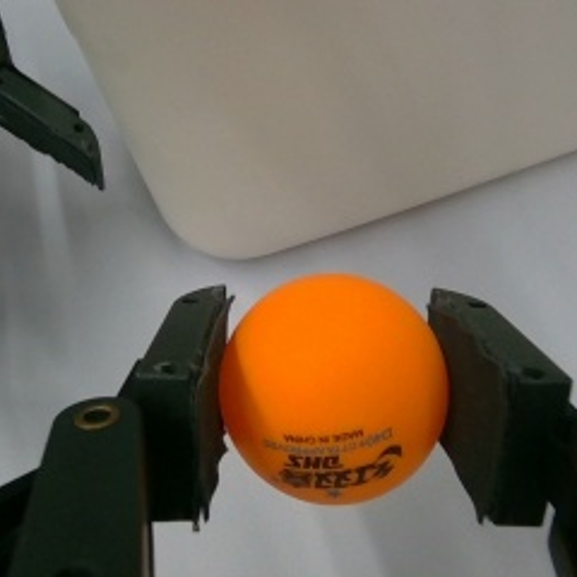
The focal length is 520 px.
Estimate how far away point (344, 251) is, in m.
0.213
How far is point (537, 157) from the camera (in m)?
0.208
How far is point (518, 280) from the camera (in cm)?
20.1
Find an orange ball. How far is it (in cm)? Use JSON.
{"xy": [335, 385], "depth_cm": 7.7}
